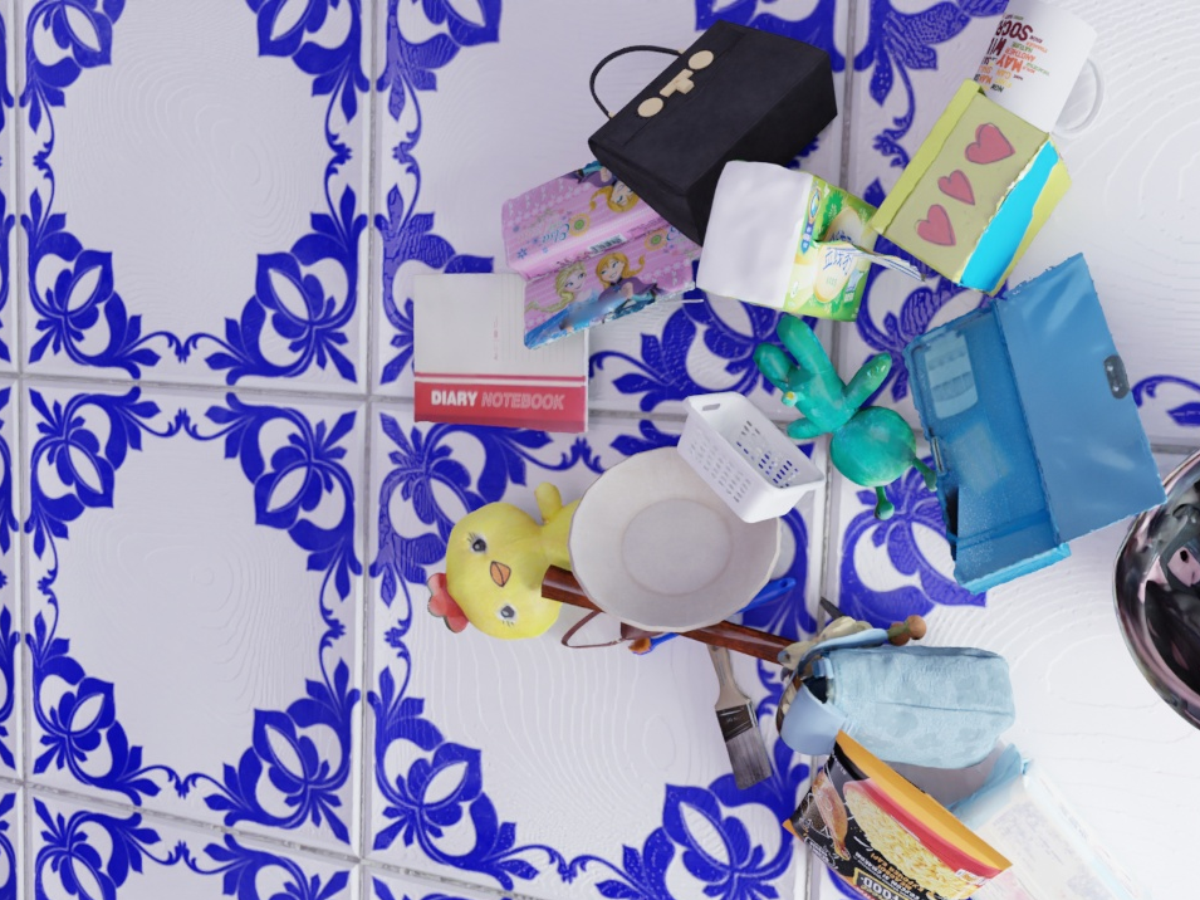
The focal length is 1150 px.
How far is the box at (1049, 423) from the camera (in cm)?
89.3
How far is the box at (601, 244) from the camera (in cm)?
104.4
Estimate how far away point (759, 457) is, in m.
0.988
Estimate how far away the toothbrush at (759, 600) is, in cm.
107.5
